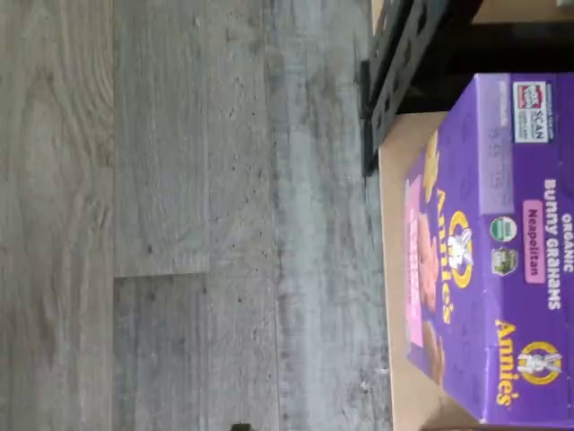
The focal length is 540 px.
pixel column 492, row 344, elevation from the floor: 10.7 in.
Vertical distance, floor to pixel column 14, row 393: 0.0 in.
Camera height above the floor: 19.0 in.
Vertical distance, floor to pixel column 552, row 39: 5.2 in.
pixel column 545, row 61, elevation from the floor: 4.7 in.
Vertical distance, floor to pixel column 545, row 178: 10.8 in.
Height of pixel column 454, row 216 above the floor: 9.3 in.
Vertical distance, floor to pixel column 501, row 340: 10.7 in.
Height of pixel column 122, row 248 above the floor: 0.0 in.
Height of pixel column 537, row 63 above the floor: 4.7 in.
